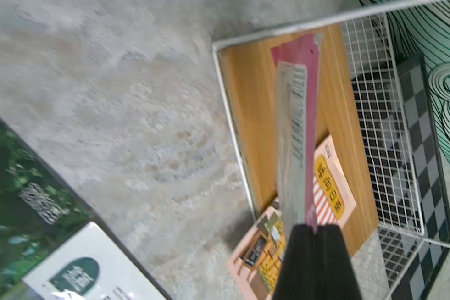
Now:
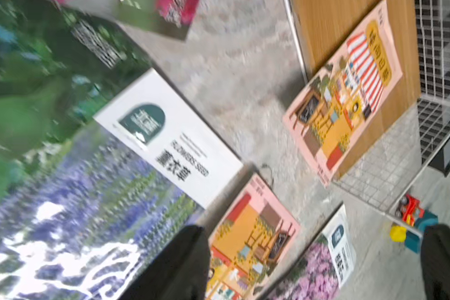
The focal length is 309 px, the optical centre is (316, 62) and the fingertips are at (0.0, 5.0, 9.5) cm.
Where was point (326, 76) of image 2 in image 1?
[274, 215]
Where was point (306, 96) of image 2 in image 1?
[252, 237]
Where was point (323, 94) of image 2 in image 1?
[271, 234]
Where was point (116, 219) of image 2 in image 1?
out of view
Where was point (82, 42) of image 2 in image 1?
[28, 202]
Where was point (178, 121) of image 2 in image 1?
[114, 274]
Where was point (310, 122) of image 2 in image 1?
[257, 265]
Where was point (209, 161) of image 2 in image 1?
out of view
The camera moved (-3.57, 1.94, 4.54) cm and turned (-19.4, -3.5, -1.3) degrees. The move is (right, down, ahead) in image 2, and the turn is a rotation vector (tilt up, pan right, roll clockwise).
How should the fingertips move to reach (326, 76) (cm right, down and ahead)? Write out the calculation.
Match in image 1: (274, 215)
Lens distortion: small
Corrected for the turn = (274, 215) rotated by (19.4, 3.5, 1.3) degrees = (294, 98)
Parallax in x = 294 − 326 = -32 px
Pixels from centre = 294 − 316 = -22 px
Depth = (focal length × move right − pixels from centre × move ahead) ÷ parallax = (309 × (-3.57) − (-22) × 4.54) ÷ (-32) = (-1103.13 − (-99.88)) ÷ (-32) = -1003.25 ÷ (-32) = 31.4 cm
Right of the camera ≈ 0.9 cm
Down from the camera ≈ 1.3 cm
From the fingertips = (right, down, depth) − fingertips = (0.9, 1.3, 31.4) − (0.0, 5.0, 9.5) = (0.9, -3.7, 21.9) cm
Would the fingertips close on that exact spot? no
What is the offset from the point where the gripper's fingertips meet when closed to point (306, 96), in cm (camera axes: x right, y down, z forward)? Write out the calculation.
Match in image 1: (252, 237)
Lens distortion: small
Corrected for the turn = (252, 237) rotated by (19.4, 3.5, 1.3) degrees = (275, 115)
Parallax in x = 275 − 306 = -31 px
Pixels from centre = 275 − 316 = -41 px
Depth = (focal length × move right − pixels from centre × move ahead) ÷ parallax = (309 × (-3.57) − (-41) × 4.54) ÷ (-31) = (-1103.13 − (-186.14)) ÷ (-31) = -916.99 ÷ (-31) = 29.6 cm
Right of the camera ≈ -1.0 cm
Down from the camera ≈ 3.0 cm
From the fingertips = (right, down, depth) − fingertips = (-1.0, 3.0, 29.6) − (0.0, 5.0, 9.5) = (-1.0, -2.0, 20.1) cm
Would the fingertips close on that exact spot? no
